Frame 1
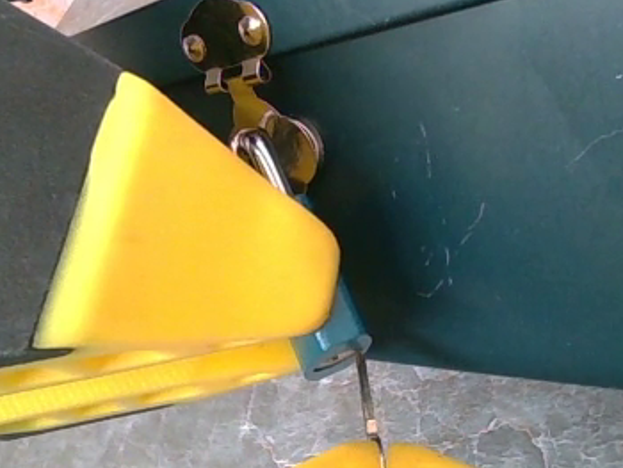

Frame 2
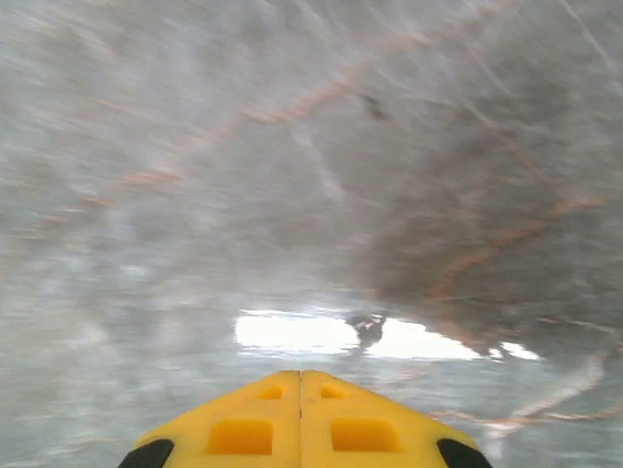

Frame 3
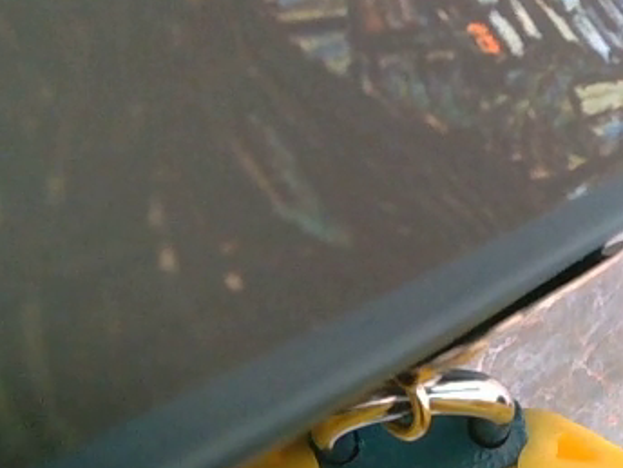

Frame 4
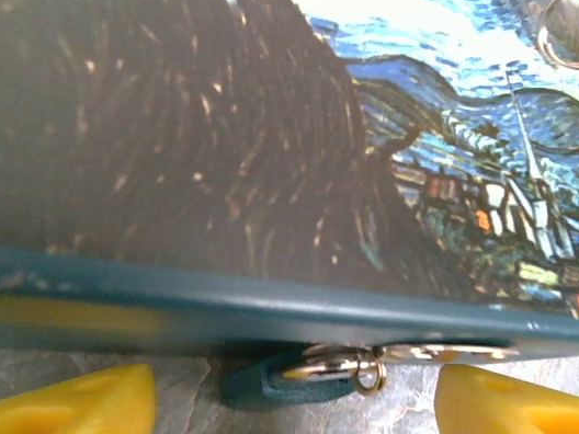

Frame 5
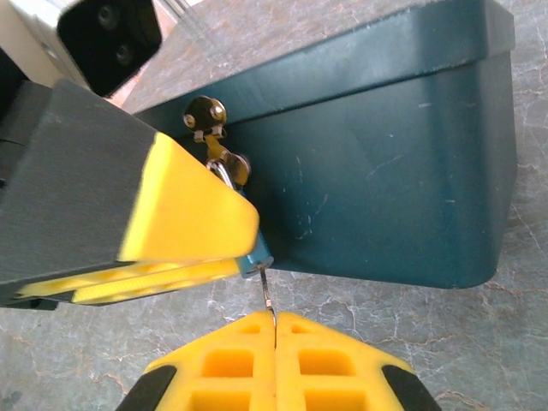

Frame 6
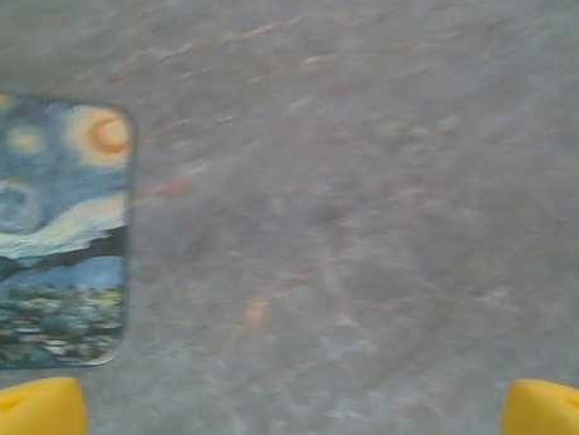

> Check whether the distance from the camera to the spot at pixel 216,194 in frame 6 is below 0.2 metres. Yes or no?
No
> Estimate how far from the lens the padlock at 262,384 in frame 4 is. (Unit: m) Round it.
0.09 metres
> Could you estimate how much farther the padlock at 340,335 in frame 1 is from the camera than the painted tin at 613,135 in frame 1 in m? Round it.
0.02 metres
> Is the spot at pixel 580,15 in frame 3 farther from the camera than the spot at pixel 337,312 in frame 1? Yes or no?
No
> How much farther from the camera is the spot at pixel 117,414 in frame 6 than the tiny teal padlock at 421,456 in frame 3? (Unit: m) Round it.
0.20 metres
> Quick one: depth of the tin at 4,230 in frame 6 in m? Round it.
0.22 metres
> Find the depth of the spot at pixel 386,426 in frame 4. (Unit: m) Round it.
0.12 metres
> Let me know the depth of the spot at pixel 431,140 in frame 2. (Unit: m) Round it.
0.10 metres
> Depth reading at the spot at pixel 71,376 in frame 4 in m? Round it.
0.09 metres
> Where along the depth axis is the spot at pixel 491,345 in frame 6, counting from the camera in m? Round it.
0.39 metres
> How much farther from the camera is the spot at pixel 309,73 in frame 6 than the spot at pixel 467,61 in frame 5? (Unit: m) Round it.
0.33 metres
